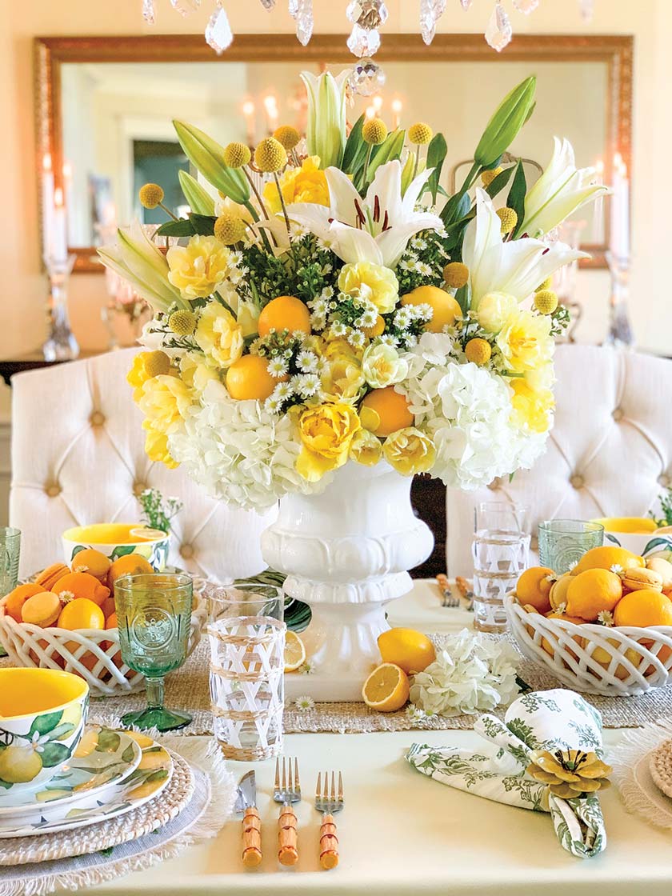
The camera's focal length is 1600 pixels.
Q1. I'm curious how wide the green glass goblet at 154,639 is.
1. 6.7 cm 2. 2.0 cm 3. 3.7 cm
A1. 1

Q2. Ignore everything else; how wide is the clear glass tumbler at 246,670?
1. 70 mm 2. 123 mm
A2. 1

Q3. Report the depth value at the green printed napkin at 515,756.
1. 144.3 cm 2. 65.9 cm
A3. 1

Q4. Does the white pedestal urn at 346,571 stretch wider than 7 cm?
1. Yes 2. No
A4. 1

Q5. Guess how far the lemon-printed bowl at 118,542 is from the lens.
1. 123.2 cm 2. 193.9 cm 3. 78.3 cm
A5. 2

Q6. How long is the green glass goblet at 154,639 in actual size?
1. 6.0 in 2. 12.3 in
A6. 1

